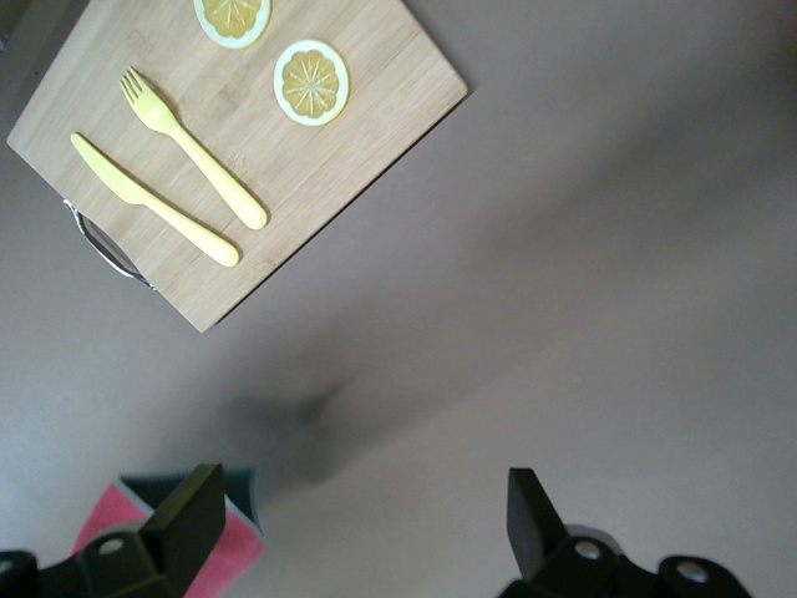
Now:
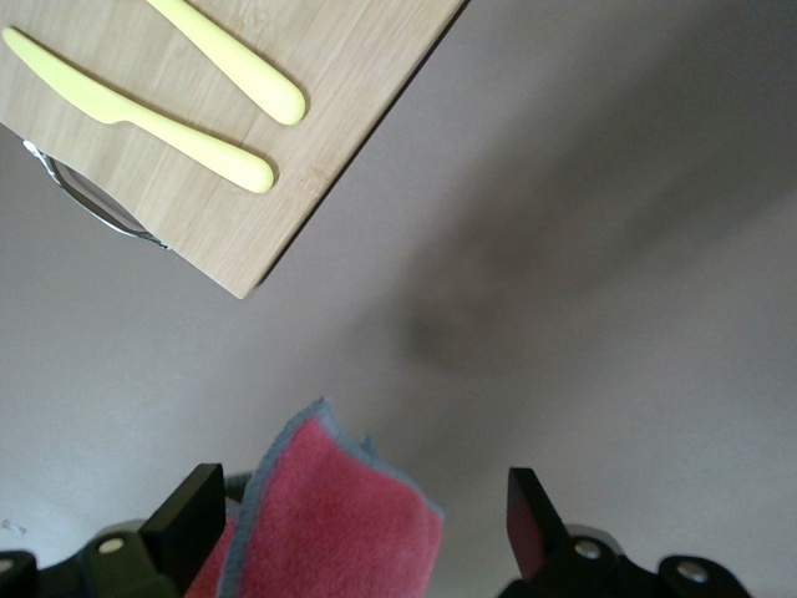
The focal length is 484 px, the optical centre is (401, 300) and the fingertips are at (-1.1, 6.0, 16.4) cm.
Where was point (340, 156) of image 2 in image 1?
[285, 253]
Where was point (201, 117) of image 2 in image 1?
[195, 212]
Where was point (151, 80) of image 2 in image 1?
[166, 183]
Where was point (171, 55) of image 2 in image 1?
[183, 171]
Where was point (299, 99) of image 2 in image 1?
[263, 215]
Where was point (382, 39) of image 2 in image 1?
[321, 191]
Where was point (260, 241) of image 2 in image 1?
[222, 296]
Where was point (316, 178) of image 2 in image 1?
[267, 264]
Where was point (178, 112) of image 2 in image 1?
[181, 206]
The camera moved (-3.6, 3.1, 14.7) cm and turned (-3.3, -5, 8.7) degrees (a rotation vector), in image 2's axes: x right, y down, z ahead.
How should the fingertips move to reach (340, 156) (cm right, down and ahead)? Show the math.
Same point in image 1: (285, 253)
Lens distortion: small
Corrected for the turn = (285, 253) rotated by (3.3, 5, -8.7) degrees = (320, 241)
Parallax in y = 241 - 156 = 85 px
Pixels from centre = 241 - 300 = -59 px
Depth = (focal length · move down - pixels from centre · move ahead) / parallax = (484 · 3.1 - (-59) · 14.7) / 85 = (1500.4 - (-867.3)) / 85 = 2367.7 / 85 = 27.9 cm
Right of the camera = (x - centre x) · depth / focal length = (340 - 401) · 27.9 / 484 = -3.5 cm
Down from the camera = (y - centre y) · depth / focal length = (156 - 300) · 27.9 / 484 = -8.3 cm
From the fingertips = (right, down, depth) - fingertips = (-3.5, -8.3, 27.9) - (-1.1, 6.0, 16.4) = (-2.4, -14.3, 11.5) cm
Is that point where the fingertips would close? no
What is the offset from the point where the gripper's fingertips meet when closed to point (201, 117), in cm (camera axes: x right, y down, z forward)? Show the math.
Same point in image 1: (195, 212)
Lens distortion: small
Corrected for the turn = (195, 212) rotated by (3.3, 5, -8.7) degrees = (229, 215)
Parallax in y = 215 - 117 = 98 px
Pixels from centre = 215 - 300 = -85 px
Depth = (focal length · move down - pixels from centre · move ahead) / parallax = (484 · 3.1 - (-85) · 14.7) / 98 = (1500.4 - (-1249.5)) / 98 = 2749.9 / 98 = 28.1 cm
Right of the camera ≈ -11.8 cm
Down from the camera ≈ -10.8 cm
From the fingertips = (right, down, depth) - fingertips = (-11.8, -10.8, 28.1) - (-1.1, 6.0, 16.4) = (-10.7, -16.8, 11.7) cm
Is that point where the fingertips would close? no
